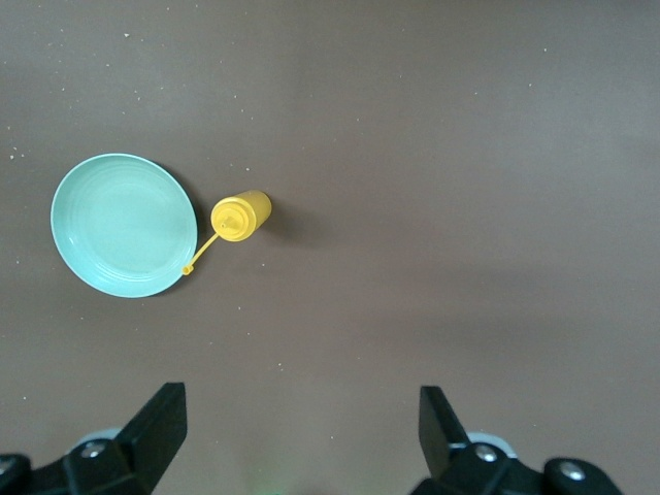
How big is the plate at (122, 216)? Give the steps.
Actual span ≈ 19.5 cm
Opposite edges: (58, 186), (187, 262)
Apparent span = sqrt((187 - 58)^2 + (262 - 186)^2) = 150 px
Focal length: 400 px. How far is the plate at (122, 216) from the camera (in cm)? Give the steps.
Distance = focal length * actual span / apparent span = 400 * 19.5 / 150 = 52.0 cm
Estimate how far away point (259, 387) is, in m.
0.618
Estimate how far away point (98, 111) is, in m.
0.531
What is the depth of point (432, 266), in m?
0.578
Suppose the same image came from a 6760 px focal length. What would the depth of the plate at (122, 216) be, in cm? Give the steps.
Distance = focal length * actual span / apparent span = 6760 * 19.5 / 150 = 878.8 cm
